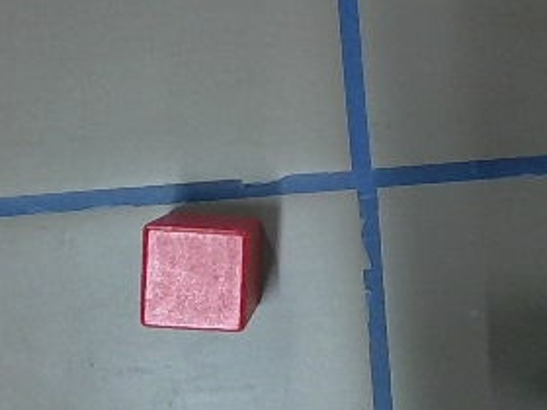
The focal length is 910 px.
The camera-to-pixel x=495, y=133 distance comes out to 0.451 meters.
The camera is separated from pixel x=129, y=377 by 0.485 meters.
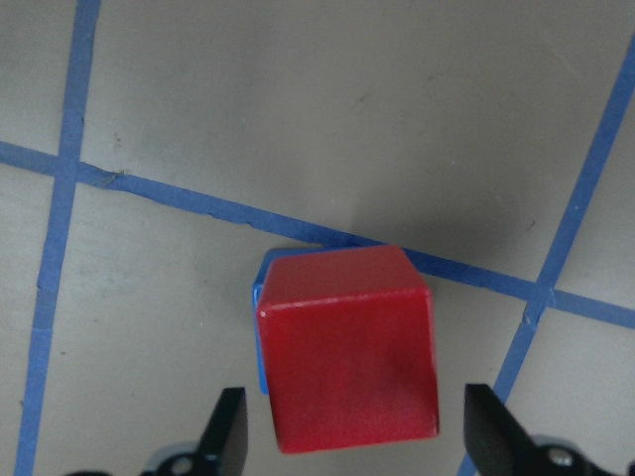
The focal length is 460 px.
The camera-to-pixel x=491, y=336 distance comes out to 0.236 meters.
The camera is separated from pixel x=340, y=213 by 0.220 meters.
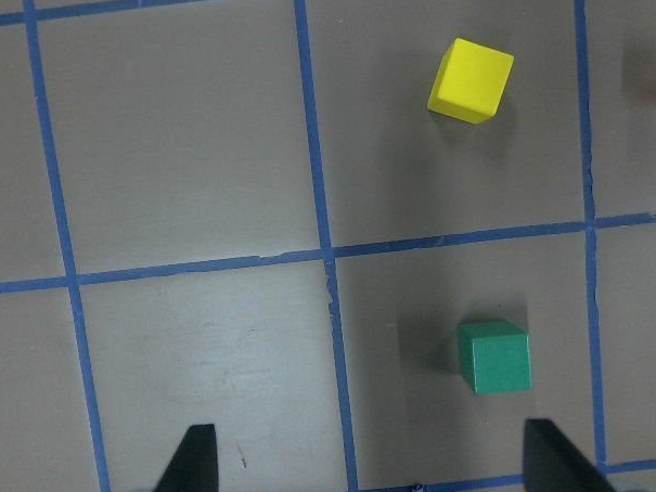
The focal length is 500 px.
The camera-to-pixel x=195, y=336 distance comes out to 0.472 meters.
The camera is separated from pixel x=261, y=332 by 0.471 meters.
